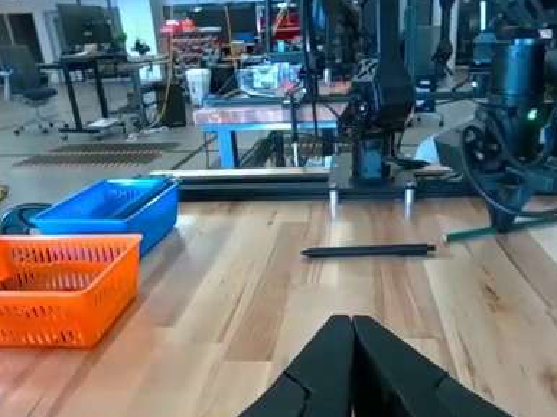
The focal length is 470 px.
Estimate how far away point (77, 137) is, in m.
4.996
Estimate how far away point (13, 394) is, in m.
0.322
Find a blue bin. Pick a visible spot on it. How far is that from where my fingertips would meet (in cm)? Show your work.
Where the fingertips would meet: pixel (358, 339), depth ≈ 11.0 cm
Blue bin: pixel (146, 194), depth ≈ 57.8 cm
Ahead = object depth − fingertip depth = 57.8 − 11.0 = 46.8 cm
Right of the fingertips ≈ -21.9 cm
Down from the fingertips ≈ -9.8 cm
Distance = √(ahead² + right² + down²) = √(46.8² + (-21.9)² + (-9.8)²) = 52.6 cm
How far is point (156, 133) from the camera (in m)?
4.966
